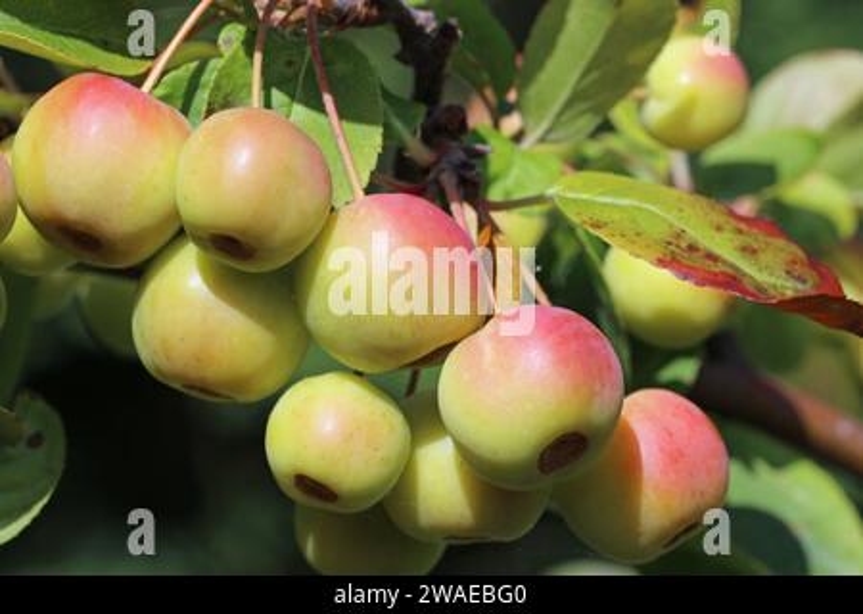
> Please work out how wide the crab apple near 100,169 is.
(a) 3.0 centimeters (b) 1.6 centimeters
a
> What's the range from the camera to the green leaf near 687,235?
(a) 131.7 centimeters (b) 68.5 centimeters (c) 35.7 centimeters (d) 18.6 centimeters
c
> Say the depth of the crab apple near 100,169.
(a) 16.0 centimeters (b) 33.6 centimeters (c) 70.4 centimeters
b
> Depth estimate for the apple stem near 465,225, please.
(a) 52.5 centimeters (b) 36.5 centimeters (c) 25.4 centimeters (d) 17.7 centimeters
b
